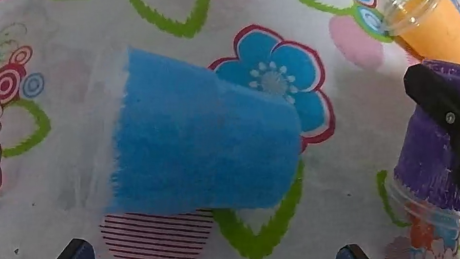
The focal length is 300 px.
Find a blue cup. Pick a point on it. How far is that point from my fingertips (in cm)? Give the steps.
Where the fingertips would meet: pixel (211, 235), depth ≈ 13.1 cm
Blue cup: pixel (205, 143), depth ≈ 9.8 cm
Ahead = object depth − fingertip depth = 9.8 − 13.1 = -3.3 cm
Right of the fingertips ≈ -0.2 cm
Down from the fingertips ≈ -3.9 cm
Straight-line distance = √(ahead² + right² + down²) = √((-3.3)² + (-0.2)² + (-3.9)²) = 5.1 cm
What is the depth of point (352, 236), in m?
0.158
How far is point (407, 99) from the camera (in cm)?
20.1
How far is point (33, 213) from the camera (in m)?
0.134
